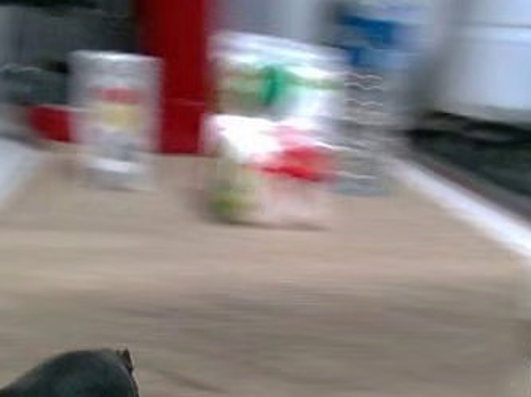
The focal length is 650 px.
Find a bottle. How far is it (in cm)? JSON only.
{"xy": [381, 13], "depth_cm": 45.5}
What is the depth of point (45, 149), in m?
0.621
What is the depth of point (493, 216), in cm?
47.4
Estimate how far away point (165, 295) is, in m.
0.321
